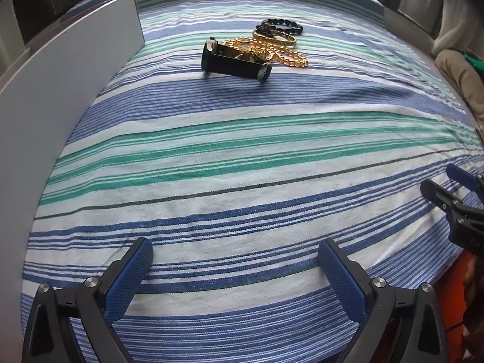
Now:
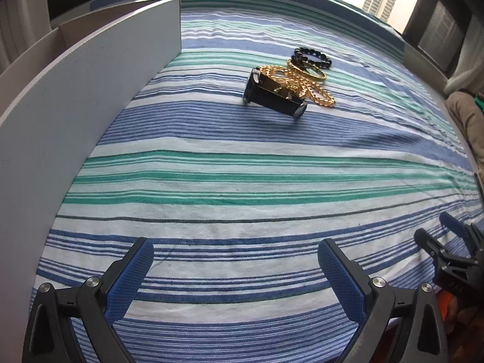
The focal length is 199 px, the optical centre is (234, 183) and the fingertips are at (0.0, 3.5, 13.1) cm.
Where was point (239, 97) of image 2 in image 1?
[200, 72]
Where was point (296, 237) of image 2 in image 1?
[270, 206]
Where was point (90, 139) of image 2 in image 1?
[59, 139]
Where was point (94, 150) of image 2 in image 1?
[63, 150]
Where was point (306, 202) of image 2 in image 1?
[279, 165]
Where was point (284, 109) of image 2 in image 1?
[248, 73]
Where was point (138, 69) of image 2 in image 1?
[99, 63]
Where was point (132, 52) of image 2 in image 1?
[90, 51]
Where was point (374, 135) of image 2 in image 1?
[357, 88]
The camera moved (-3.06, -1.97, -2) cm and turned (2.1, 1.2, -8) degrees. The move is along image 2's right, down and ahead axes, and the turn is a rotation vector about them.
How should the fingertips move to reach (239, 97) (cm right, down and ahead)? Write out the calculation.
In image 1: (200, 72)
Lens distortion: too large to triangulate
Depth ~ 21.4 cm
Right of the camera ~ 0.6 cm
Down from the camera ~ -9.8 cm
Offset = (right, down, depth) - fingertips = (0.6, -9.8, 21.4) - (0.0, 3.5, 13.1) = (0.6, -13.3, 8.3) cm
Between the fingers? no
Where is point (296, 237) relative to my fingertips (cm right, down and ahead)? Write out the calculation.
In image 1: (270, 206)
Lens distortion: too large to triangulate
Depth ~ 14.5 cm
Right of the camera ~ 4.8 cm
Down from the camera ~ 4.2 cm
Offset = (right, down, depth) - fingertips = (4.8, 4.2, 14.5) - (0.0, 3.5, 13.1) = (4.8, 0.7, 1.4) cm
Between the fingers? maybe
